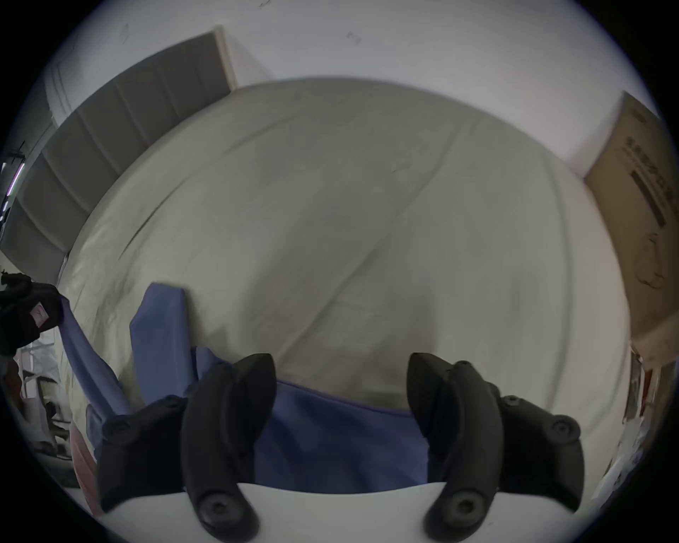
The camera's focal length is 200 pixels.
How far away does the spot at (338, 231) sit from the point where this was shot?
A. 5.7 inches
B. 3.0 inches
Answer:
A.
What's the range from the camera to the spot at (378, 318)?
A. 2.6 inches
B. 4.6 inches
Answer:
B.
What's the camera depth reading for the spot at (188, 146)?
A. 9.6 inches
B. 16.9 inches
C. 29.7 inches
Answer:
A.
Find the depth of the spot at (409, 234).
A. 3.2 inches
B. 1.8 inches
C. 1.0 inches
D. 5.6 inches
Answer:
D.
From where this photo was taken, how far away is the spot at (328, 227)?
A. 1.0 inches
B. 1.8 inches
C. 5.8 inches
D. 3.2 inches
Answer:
C.
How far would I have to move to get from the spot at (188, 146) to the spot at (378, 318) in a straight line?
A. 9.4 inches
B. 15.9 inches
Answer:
B.
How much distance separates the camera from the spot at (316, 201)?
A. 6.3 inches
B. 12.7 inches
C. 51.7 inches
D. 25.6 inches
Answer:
A.
